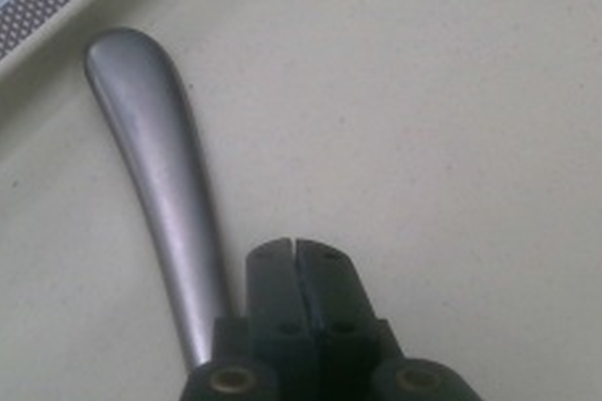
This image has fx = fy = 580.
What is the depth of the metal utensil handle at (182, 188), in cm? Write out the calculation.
Real span ≈ 1.4 cm
Edge pixels: (141, 202), (206, 180)
Span in the image = √((206 − 141)² + (202 − 180)²) = 69 px
Distance = focal length × real span ÷ span in the image = 580 × 1.4 ÷ 69 = 11.8 cm
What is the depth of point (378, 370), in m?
0.07
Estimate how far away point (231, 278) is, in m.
0.10
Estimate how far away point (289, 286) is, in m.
0.09
